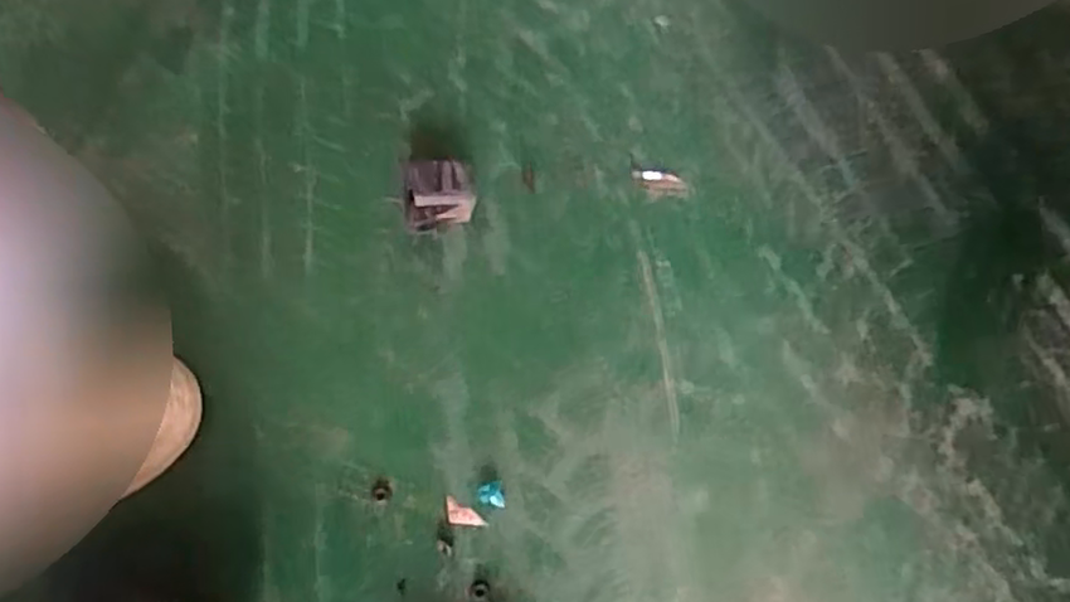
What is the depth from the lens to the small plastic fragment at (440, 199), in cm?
65.8
